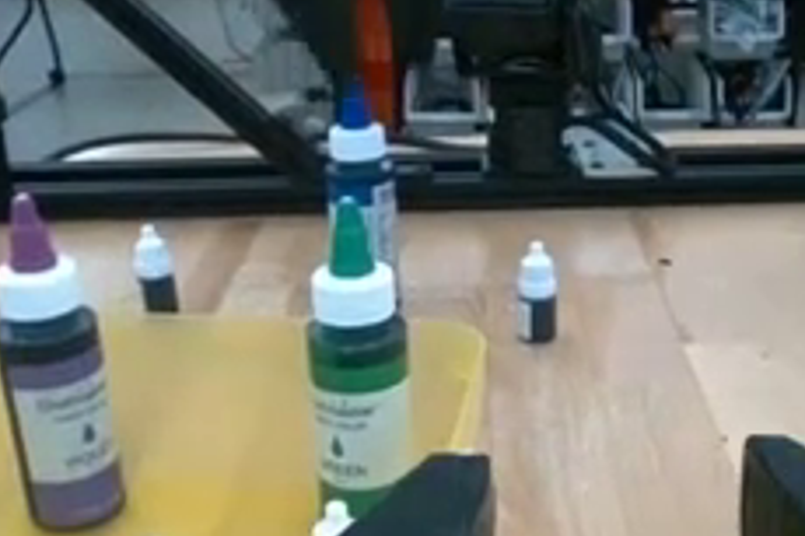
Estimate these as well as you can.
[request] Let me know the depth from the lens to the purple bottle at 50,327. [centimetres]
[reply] ~37.5 cm
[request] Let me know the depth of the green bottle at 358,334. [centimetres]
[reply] ~36.4 cm
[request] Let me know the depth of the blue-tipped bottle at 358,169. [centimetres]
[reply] ~41.7 cm
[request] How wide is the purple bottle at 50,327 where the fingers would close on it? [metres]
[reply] ~0.031 m
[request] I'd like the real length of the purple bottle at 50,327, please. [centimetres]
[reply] ~11.9 cm
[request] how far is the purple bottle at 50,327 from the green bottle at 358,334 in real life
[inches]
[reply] ~4.1 in
